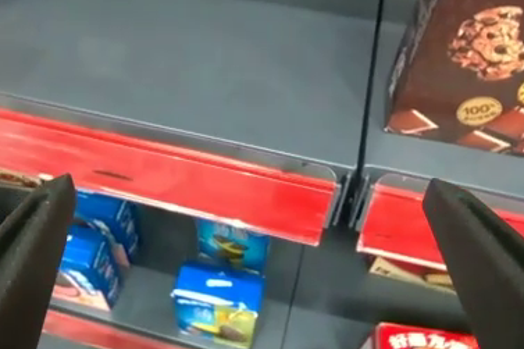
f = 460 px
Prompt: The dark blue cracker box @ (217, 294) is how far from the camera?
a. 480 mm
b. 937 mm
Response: a

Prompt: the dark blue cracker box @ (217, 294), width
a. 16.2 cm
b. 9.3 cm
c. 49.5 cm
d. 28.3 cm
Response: b

